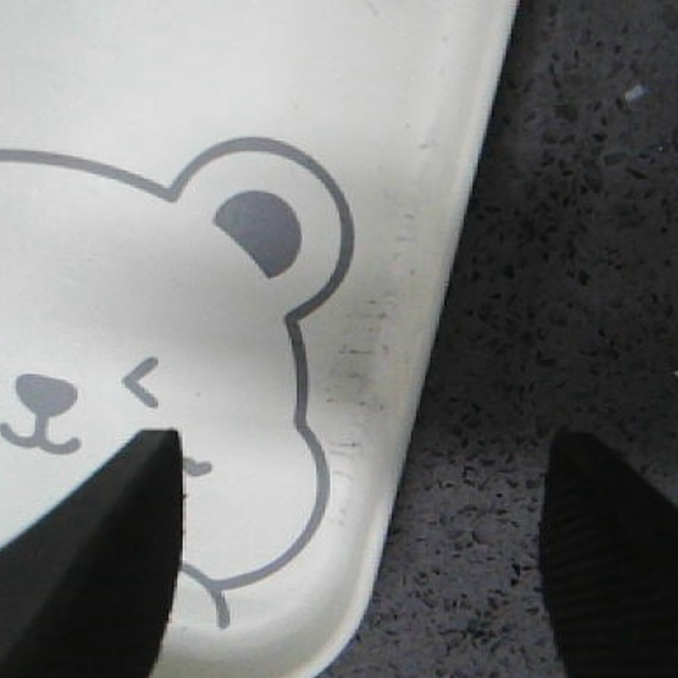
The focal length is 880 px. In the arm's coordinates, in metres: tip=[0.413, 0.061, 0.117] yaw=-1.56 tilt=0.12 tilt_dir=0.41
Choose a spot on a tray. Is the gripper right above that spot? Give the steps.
Tray: at (144, 146)
Spot straight below the gripper: (377, 375)
Error right in the image ≈ -0.044 m
Error up in the image ≈ 0.041 m
Image right, in the arm's axes = (cos(yaw), sin(yaw)) = (cos(-1.56), sin(-1.56)) = (0.011, -1.000)
Image up, in the arm's axes = (-sin(yaw), cos(yaw)) = (1.000, 0.011)
Move = error right · image right + error up · image up = -0.044 · (0.011, -1.000) + 0.041 · (1.000, 0.011) = (0.041, 0.044) m
Target = tip + move = (0.413, 0.061) + (0.041, 0.044) = (0.454, 0.105) m
Distance to move = √(0.041² + 0.044²) = 0.060 m
Lined up (within 0.02 m)? 0.060 ≥ 0.02, so no
